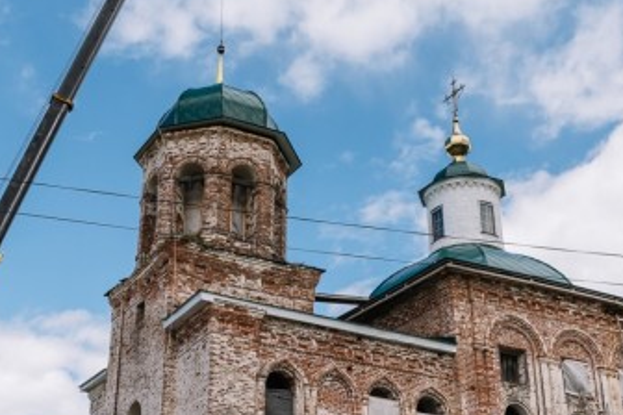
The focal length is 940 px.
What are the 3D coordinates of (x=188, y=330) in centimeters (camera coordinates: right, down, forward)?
(-261, 262, 1965)

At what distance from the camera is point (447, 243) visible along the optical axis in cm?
2675

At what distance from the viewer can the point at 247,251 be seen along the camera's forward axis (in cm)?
2161

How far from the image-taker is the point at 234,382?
1859 cm

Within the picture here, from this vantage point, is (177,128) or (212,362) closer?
(212,362)

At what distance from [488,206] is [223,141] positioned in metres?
9.09

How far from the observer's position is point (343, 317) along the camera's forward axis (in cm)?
2499

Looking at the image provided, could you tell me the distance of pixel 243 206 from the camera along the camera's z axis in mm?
22530

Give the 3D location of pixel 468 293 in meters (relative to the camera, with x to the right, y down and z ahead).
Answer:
(3.72, 2.07, 22.36)

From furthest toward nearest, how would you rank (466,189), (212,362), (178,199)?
(466,189) > (178,199) > (212,362)

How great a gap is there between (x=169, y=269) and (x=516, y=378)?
8.73 m

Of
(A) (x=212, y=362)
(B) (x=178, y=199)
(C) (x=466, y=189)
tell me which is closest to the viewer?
(A) (x=212, y=362)

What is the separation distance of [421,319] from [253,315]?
5462 millimetres

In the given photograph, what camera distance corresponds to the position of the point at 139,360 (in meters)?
21.3

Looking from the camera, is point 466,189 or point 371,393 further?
point 466,189

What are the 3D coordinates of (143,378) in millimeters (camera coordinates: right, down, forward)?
(-3793, 3885, 20895)

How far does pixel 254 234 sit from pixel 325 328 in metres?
3.19

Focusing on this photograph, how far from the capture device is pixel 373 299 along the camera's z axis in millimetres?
24607

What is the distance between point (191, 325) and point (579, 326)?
10.3 metres

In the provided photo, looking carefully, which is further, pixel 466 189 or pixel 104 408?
pixel 466 189

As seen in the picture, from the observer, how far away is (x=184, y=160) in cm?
2242

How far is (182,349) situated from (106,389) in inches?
146

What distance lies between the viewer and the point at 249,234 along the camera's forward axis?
22.2 m
